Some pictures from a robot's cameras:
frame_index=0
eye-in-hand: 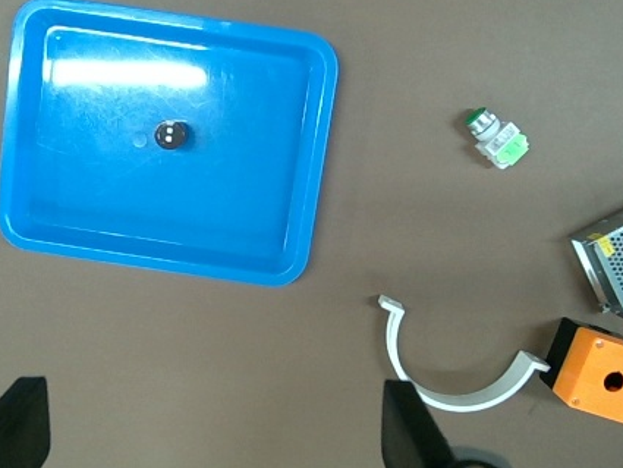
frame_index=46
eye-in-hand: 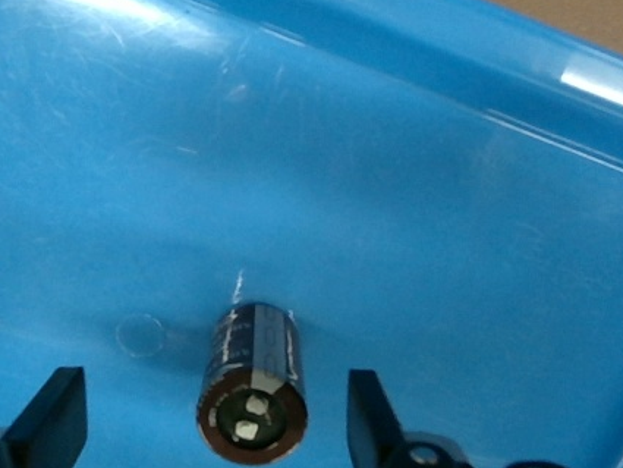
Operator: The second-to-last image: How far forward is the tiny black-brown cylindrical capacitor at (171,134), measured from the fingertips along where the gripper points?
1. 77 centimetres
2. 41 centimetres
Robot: 2. 41 centimetres
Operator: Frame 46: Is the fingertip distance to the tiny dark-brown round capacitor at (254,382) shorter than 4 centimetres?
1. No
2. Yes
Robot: 2. Yes
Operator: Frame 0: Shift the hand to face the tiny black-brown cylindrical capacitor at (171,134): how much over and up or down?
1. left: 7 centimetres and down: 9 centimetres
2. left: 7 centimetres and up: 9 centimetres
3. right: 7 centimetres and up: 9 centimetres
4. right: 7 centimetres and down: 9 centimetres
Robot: 2. left: 7 centimetres and up: 9 centimetres
